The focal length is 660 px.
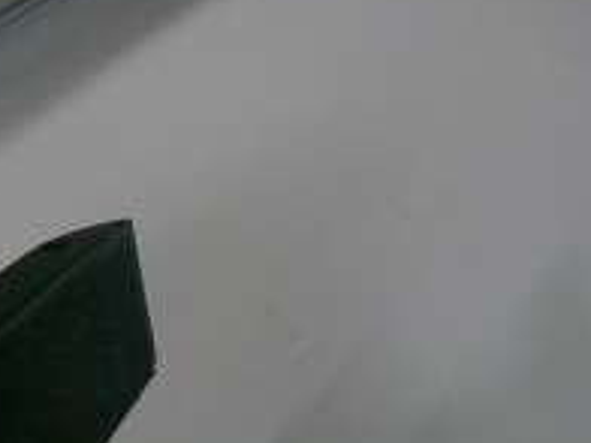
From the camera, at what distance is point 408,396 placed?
13.4cm

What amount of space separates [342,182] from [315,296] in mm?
33

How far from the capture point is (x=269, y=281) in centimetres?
15.5

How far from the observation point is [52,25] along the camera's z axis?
0.219 metres

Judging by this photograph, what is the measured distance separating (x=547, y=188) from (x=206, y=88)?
0.099 meters

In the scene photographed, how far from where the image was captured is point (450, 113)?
17.6 cm

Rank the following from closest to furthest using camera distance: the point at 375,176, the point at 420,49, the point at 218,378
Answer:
the point at 218,378, the point at 375,176, the point at 420,49

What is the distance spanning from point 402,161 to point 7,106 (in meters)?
0.114

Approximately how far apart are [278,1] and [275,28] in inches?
0.50

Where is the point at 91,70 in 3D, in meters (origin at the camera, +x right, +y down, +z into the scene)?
(-0.058, -0.043, 0.205)

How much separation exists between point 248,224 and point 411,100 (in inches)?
2.26

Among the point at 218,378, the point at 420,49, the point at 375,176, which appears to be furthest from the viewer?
the point at 420,49

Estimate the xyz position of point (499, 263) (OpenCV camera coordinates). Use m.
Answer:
(0.048, 0.010, 0.148)

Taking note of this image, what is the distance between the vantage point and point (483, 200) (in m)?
0.159

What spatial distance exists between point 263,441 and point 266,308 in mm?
31

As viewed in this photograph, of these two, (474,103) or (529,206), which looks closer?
(529,206)

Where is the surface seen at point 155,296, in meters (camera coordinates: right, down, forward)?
(-0.032, 0.018, 0.158)

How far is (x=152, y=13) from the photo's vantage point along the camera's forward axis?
0.217 meters

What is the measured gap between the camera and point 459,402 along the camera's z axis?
131 millimetres

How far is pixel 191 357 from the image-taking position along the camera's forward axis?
0.483ft

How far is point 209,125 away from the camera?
0.611 feet

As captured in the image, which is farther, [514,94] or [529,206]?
[514,94]

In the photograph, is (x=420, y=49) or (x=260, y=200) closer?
(x=260, y=200)
